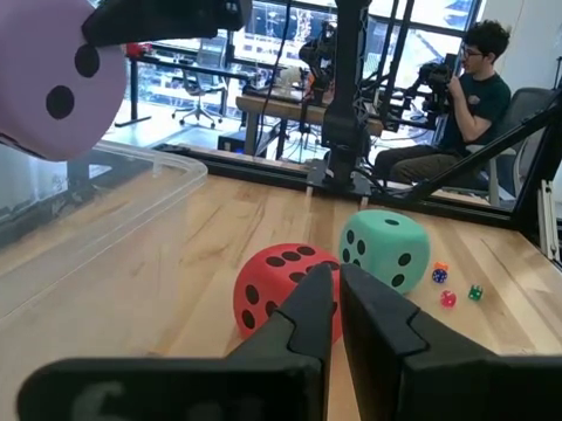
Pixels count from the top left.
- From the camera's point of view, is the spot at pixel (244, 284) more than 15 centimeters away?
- yes
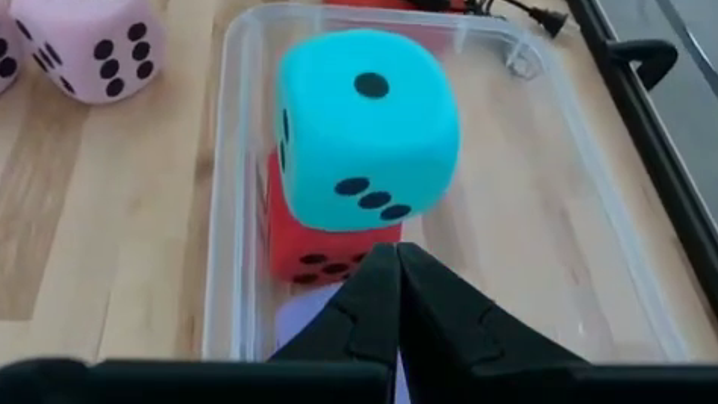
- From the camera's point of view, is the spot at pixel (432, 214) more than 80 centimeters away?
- no
